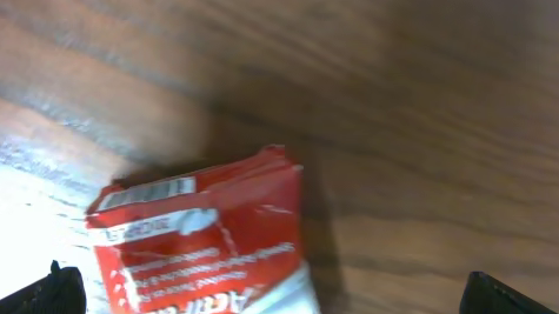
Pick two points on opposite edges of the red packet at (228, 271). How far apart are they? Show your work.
Real span ≈ 6.3 cm
Edges: (106, 292), (304, 259)
Apparent span = √((304 - 106)² + (292 - 259)²) = 201 px
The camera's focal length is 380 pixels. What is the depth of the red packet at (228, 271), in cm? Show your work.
Depth = focal length × real span / apparent span = 380 × 6.3 / 201 = 11.9 cm
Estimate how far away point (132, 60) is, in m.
0.14
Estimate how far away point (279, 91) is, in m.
0.15
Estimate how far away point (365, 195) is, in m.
0.17
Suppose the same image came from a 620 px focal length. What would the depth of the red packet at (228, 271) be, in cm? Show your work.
Depth = focal length × real span / apparent span = 620 × 6.3 / 201 = 19.4 cm
